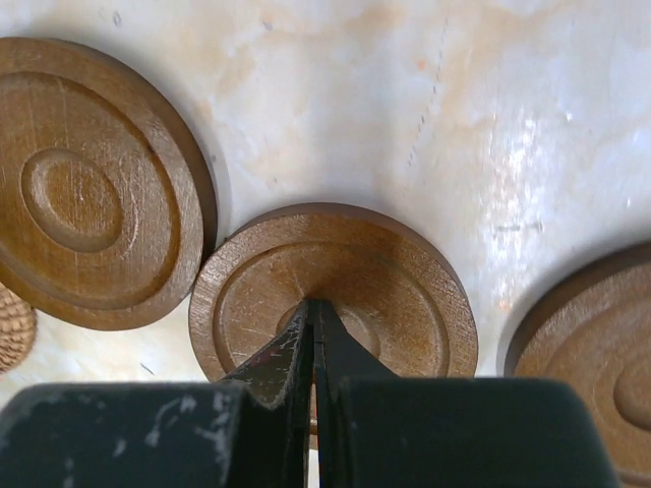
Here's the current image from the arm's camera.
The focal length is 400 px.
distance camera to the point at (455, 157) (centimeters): 12.3
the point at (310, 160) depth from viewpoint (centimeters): 13.1
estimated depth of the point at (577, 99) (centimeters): 11.1
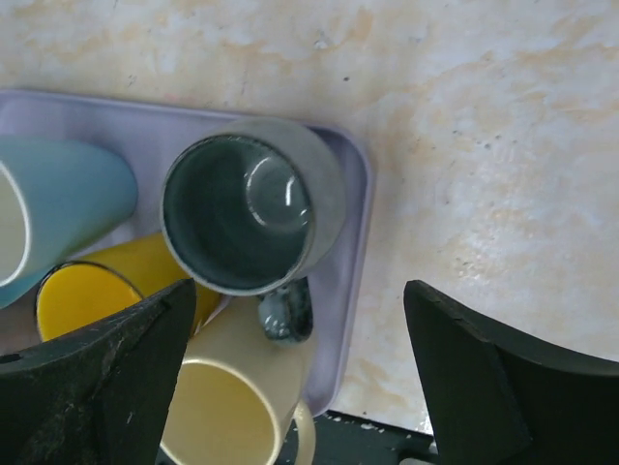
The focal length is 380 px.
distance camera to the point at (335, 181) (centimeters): 19.9
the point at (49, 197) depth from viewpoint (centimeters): 20.2
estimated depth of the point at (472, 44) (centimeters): 22.0
